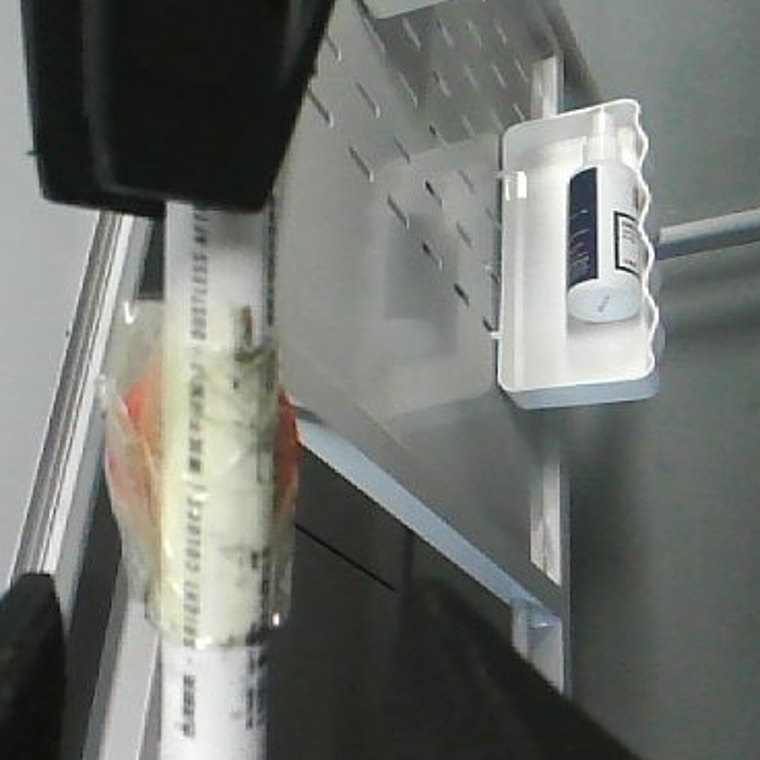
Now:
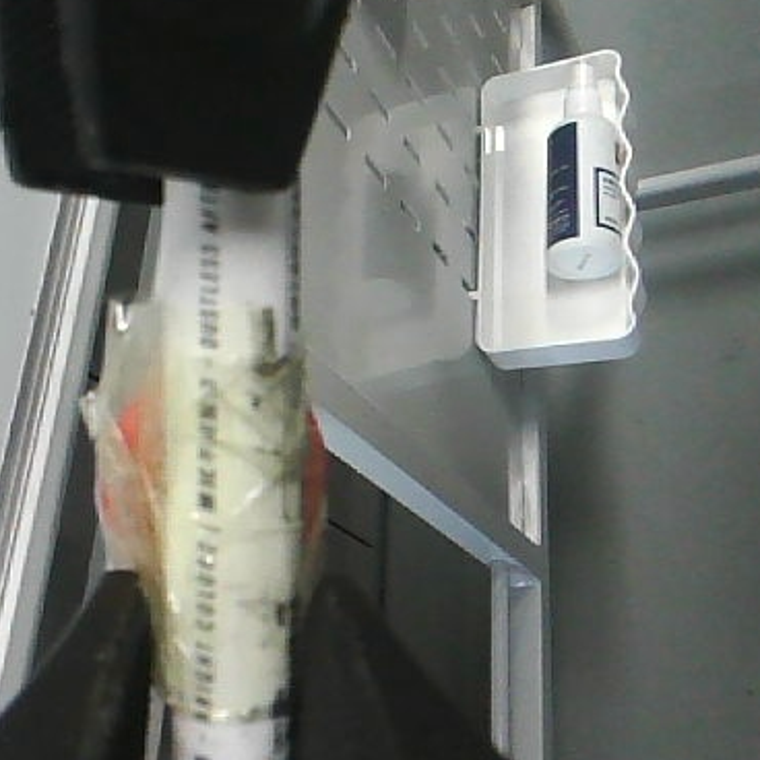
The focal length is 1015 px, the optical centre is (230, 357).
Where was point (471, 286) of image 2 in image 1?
[493, 326]
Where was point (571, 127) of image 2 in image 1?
[590, 172]
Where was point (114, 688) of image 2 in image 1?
on the gripper
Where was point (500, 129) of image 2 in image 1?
[522, 174]
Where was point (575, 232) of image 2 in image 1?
[594, 274]
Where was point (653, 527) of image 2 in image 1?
[676, 574]
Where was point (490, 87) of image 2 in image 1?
[512, 134]
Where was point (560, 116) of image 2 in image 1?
[580, 162]
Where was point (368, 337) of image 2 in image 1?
[389, 372]
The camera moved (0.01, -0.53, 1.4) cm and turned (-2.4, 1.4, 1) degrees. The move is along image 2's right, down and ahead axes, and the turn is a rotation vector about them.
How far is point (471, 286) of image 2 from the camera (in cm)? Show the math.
Same point in image 1: (493, 326)
Lens distortion: small
Corrected for the turn = (493, 326) rotated by (2.4, -1.4, -1) degrees = (466, 279)
Parallax in y = 279 - 286 = -7 px, too small to triangulate
Depth by eye ≈ 59.2 cm
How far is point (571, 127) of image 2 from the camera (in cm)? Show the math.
Same point in image 1: (590, 172)
Lens distortion: small
Corrected for the turn = (590, 172) rotated by (2.4, -1.4, -1) degrees = (562, 123)
Parallax in x = 562 - 571 = -9 px, too small to triangulate
Depth by eye ≈ 59.9 cm
